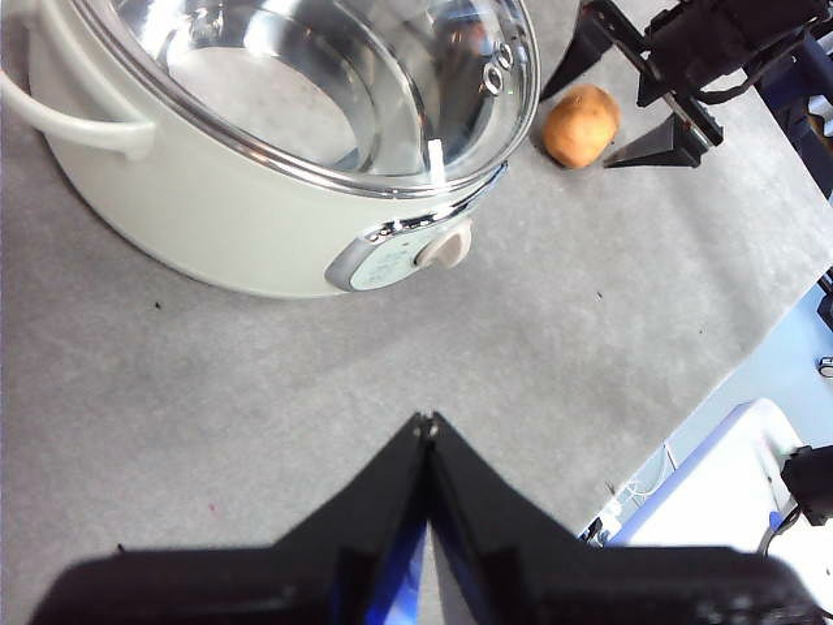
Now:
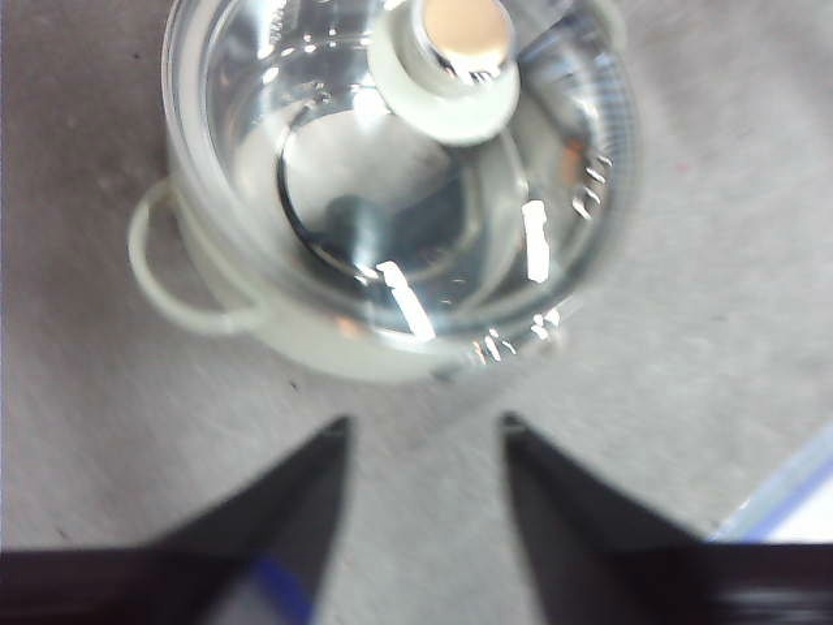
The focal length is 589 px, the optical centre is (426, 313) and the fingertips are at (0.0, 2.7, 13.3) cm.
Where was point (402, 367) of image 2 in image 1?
[300, 251]
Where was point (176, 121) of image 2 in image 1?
out of view
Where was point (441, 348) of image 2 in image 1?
[346, 201]
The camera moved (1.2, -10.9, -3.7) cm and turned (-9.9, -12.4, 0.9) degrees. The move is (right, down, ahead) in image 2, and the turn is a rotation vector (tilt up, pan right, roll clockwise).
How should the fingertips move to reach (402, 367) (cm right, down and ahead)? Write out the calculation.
Same point in image 1: (300, 251)
Lens distortion: small
Corrected for the turn = (300, 251) rotated by (9.9, 12.4, -0.9) degrees = (426, 148)
Parallax in y = 148 - 367 = -219 px
Pixels from centre = 148 - 313 = -165 px
Depth = (focal length · move down - pixels from centre · move ahead) / parallax = (589 · (-10.9) - (-165) · (-3.7)) / (-219) = (-6420.1 - 610.5) / (-219) = -7030.6 / (-219) = 32.1 cm
Right of the camera = (x - centre x) · depth / focal length = (402 - 426) · 32.1 / 589 = -1.3 cm
Down from the camera = (y - centre y) · depth / focal length = (367 - 313) · 32.1 / 589 = 2.9 cm
Offset = (right, down, depth) - fingertips = (-1.3, 2.9, 32.1) - (0.0, 2.7, 13.3) = (-1.3, 0.2, 18.8) cm
Would closing now pinch that exact spot? no
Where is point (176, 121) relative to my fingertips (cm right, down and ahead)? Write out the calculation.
Same point in image 1: out of view, so can't triangulate
Estimated depth ≈ 25.9 cm
Right of the camera = (x - centre x) · depth / focal length = (176 - 426) · 25.9 / 589 = -11.0 cm
Down from the camera = (y - centre y) · depth / focal length = (121 - 313) · 25.9 / 589 = -8.4 cm
Offset = (right, down, depth) - fingertips = (-11.0, -8.4, 25.9) - (0.0, 2.7, 13.3) = (-11.0, -11.1, 12.6) cm
Would closing now pinch that exact spot? no
